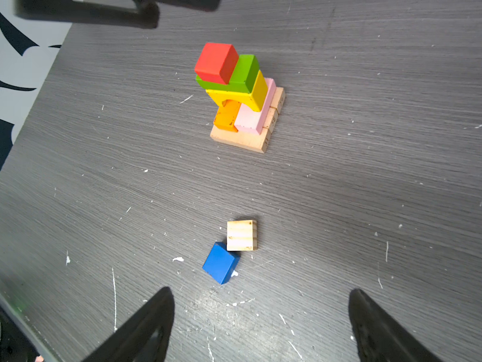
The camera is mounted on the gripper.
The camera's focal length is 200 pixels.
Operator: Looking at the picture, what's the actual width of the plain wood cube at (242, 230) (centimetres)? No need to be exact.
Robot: 3 centimetres
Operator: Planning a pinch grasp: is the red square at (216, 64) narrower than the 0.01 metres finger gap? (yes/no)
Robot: no
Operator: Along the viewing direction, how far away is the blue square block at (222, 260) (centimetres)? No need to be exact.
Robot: 21 centimetres
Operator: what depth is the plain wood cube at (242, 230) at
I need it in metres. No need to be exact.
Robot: 0.22 metres
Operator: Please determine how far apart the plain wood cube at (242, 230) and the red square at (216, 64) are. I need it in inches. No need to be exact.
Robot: 6 inches
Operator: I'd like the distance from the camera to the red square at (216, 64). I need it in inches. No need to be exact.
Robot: 7 inches
